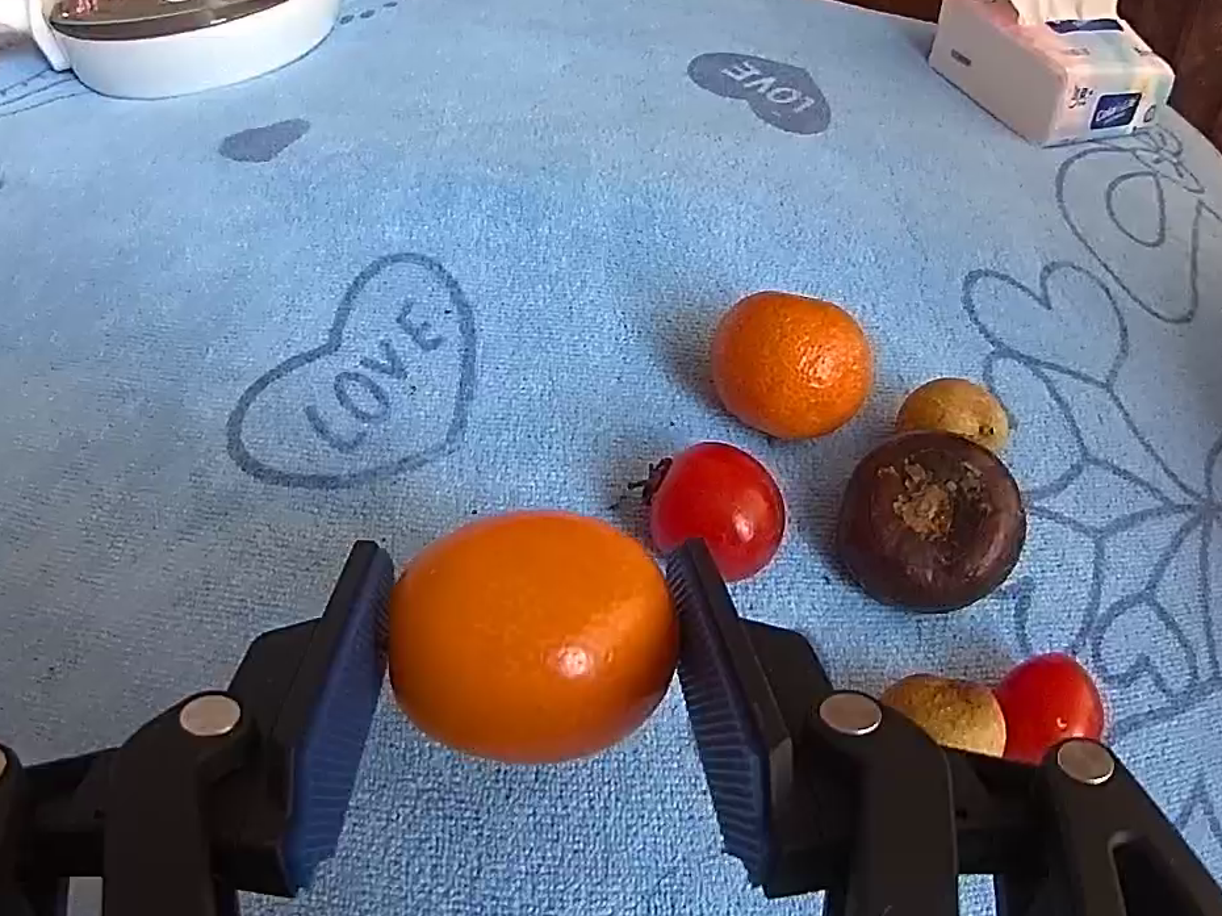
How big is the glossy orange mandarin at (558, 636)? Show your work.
Real span ~ 3.8 cm
Edges: (389, 636), (676, 636)
Span in pixels = 676 - 389 = 287 px
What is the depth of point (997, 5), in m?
0.34
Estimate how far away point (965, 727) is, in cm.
11.9
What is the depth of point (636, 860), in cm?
12.2
